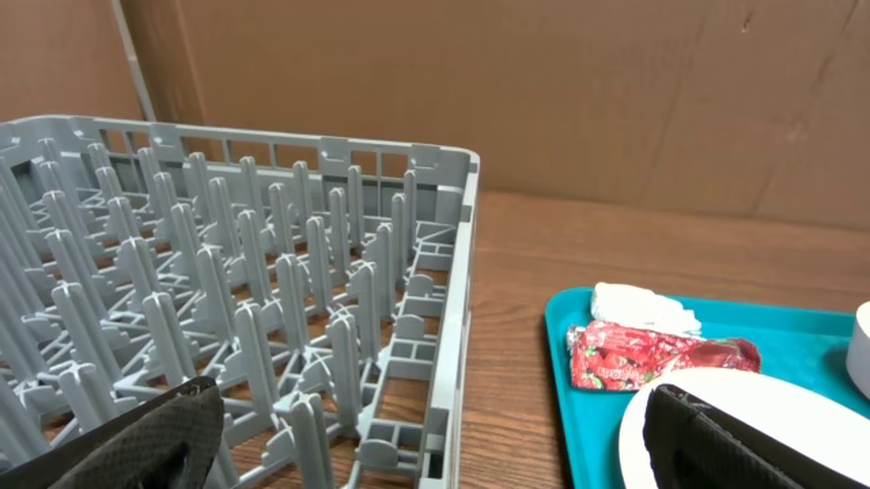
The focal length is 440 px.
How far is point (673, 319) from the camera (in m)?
0.35
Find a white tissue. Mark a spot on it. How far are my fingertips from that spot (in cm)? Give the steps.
Where the fingertips would meet: at (431, 402), depth ≈ 9.5 cm
White tissue: at (630, 306), depth ≈ 35.9 cm
Ahead = object depth - fingertip depth = 35.9 - 9.5 = 26.4 cm
Right of the fingertips ≈ 15.9 cm
Down from the fingertips ≈ 1.6 cm
Distance = √(ahead² + right² + down²) = √(26.4² + 15.9² + 1.6²) = 30.9 cm
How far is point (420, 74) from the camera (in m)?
0.55
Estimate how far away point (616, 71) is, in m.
0.52
